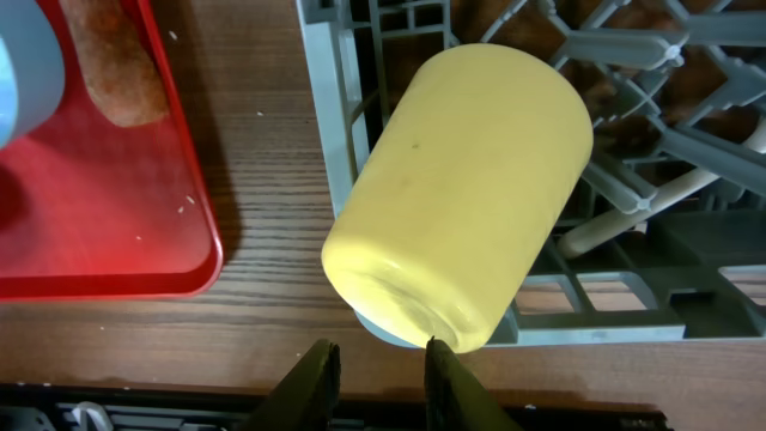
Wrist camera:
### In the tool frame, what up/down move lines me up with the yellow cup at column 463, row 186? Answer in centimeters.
It's 3.4 cm up in the gripper's frame.

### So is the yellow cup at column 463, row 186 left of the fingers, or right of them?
My answer: right.

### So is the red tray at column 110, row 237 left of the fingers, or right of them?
My answer: left.

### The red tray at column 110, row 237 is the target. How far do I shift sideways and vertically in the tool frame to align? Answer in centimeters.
Go 20.1 cm left and 6.3 cm down.

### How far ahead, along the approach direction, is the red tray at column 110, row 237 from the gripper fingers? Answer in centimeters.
18.0 cm.

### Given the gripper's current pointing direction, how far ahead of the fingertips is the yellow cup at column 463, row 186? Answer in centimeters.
The yellow cup at column 463, row 186 is 2.9 cm ahead.

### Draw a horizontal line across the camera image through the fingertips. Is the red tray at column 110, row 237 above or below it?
In the camera image, the red tray at column 110, row 237 is above the fingertips.

